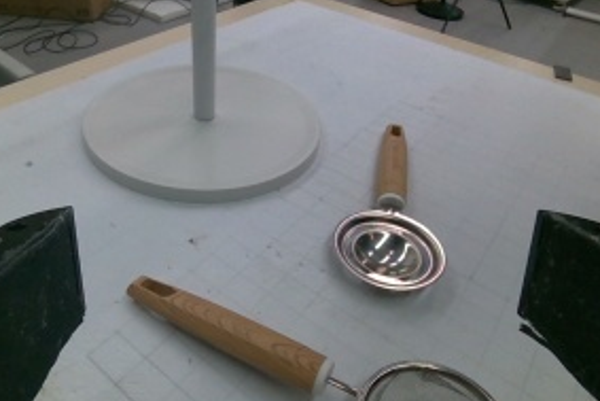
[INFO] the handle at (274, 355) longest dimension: 12.0 centimetres
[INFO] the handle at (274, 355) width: 1.9 centimetres
